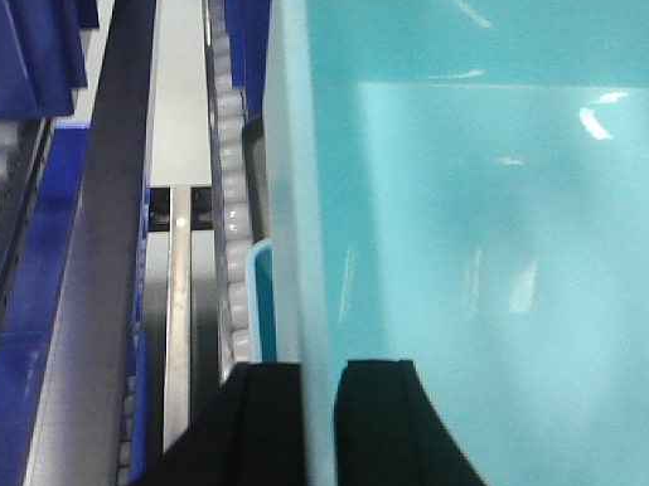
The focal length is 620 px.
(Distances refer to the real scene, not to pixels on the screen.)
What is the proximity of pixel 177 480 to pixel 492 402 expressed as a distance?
0.152m

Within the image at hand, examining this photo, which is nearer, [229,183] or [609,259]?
[609,259]

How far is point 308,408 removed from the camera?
0.295ft

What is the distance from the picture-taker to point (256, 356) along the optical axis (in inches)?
12.98

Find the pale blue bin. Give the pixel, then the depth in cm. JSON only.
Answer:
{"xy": [492, 265], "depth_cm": 21.5}

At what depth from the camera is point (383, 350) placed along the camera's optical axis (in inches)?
8.13

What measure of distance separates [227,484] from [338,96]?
182mm

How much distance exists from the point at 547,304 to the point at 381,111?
9.1cm

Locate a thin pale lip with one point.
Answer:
[253,300]

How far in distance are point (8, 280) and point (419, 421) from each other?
0.396m

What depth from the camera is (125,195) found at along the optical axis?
42.5 centimetres

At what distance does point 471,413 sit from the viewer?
0.679ft

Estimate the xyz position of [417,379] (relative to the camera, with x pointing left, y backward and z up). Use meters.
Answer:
(-0.015, -0.101, -0.022)

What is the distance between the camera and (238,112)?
0.539 m

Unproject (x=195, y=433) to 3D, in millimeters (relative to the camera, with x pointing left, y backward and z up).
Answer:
(18, -87, -26)

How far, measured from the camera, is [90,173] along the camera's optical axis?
43.4 cm

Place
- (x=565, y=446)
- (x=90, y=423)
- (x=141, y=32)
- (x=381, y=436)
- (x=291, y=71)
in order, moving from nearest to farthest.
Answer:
(x=381, y=436), (x=291, y=71), (x=565, y=446), (x=90, y=423), (x=141, y=32)

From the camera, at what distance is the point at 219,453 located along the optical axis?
0.270 feet

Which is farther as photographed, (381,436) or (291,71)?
(291,71)
